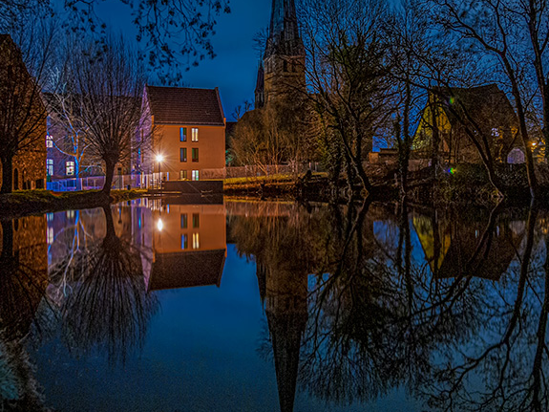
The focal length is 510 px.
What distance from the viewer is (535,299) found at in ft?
16.7

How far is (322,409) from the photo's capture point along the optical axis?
3.02m

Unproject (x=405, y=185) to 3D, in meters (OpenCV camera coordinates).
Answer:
(5.80, -0.91, 22.38)

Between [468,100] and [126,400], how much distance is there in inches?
803

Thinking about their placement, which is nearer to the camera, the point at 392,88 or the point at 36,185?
the point at 392,88

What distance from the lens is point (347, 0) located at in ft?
68.4

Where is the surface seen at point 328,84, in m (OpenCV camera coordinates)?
(2.44, -5.44, 22.42)

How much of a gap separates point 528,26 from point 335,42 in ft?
25.6

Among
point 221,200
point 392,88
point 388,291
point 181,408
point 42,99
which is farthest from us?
point 221,200

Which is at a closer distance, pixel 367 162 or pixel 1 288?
pixel 1 288

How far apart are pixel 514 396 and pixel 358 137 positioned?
714 inches

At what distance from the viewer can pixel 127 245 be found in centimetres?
1019

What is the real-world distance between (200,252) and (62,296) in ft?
12.4

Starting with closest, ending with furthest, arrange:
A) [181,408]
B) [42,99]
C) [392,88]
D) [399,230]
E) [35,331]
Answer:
[181,408], [35,331], [399,230], [392,88], [42,99]

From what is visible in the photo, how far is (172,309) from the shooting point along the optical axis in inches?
214

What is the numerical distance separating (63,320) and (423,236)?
734cm

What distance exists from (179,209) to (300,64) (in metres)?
8.39

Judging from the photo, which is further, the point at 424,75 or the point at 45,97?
the point at 45,97

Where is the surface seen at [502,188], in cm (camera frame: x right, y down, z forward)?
(872, -67, 1916)

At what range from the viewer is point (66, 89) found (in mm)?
28642

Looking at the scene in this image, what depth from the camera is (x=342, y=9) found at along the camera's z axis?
822 inches

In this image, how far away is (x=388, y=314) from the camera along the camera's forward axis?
475 cm

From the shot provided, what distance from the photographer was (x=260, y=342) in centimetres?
427
